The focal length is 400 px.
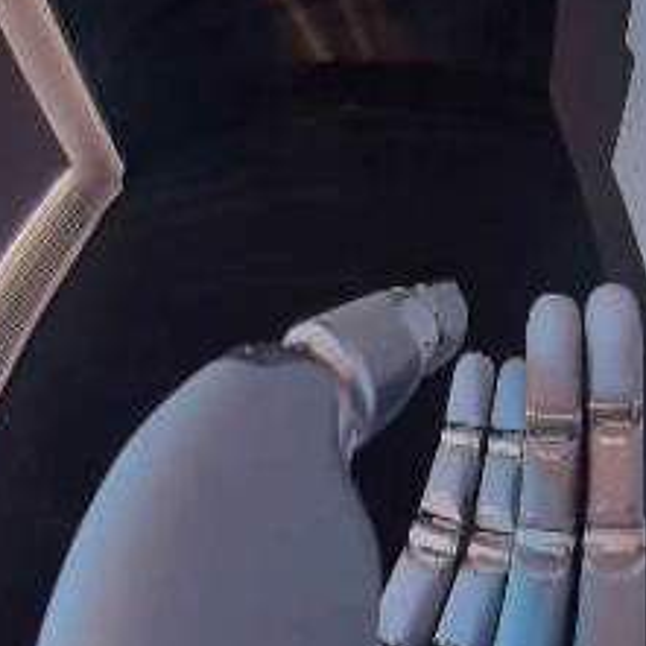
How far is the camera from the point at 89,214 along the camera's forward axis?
5.682 feet

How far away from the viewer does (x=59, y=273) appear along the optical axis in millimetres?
1498

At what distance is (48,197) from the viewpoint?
1.665 metres

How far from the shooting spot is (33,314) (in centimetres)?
137.1

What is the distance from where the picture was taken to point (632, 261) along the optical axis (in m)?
0.332

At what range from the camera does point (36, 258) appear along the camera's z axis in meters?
1.472

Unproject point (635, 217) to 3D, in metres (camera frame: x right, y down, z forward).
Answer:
(0.298, -0.098, 0.314)

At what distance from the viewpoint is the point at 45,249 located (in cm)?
151.2

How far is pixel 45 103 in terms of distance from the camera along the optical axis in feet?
5.504

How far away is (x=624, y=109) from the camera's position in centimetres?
32.3
